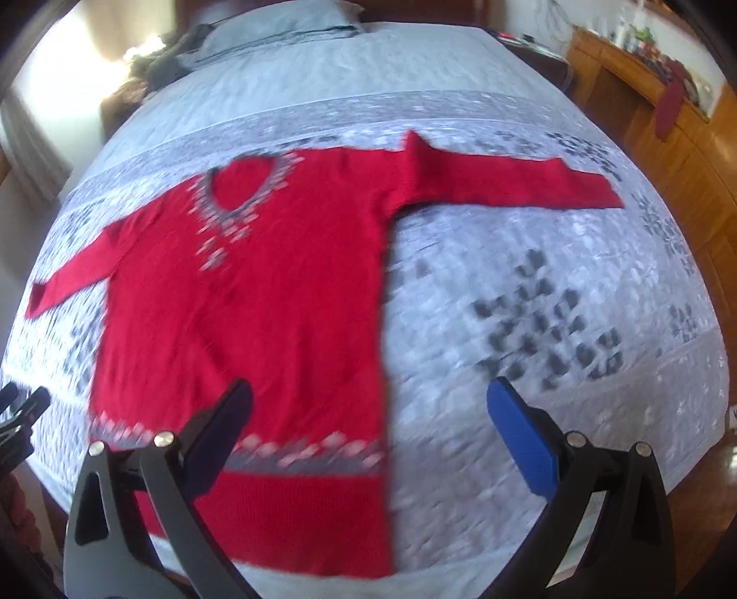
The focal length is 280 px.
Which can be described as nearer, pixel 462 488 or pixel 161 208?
pixel 462 488

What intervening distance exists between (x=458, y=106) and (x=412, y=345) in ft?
1.68

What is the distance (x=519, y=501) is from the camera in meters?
0.18

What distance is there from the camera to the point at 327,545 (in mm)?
180

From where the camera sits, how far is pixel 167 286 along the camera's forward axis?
314 mm

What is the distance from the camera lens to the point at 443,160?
0.36m

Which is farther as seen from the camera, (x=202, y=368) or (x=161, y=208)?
(x=161, y=208)

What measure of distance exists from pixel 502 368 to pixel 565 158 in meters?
0.42

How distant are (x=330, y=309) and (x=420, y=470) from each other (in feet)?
0.57

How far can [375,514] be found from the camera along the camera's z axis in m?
0.19

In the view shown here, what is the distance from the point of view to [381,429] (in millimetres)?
225

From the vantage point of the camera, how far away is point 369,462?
21.3 cm

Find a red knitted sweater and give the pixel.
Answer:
(258, 295)

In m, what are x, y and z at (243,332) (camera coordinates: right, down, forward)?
(-0.134, 0.030, 0.279)

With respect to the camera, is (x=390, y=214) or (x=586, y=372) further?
(x=390, y=214)

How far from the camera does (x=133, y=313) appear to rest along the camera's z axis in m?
0.30

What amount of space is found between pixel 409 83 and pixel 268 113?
0.35m

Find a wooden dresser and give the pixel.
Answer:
[698, 177]

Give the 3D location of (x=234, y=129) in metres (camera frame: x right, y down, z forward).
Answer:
(-0.313, -0.400, 0.504)
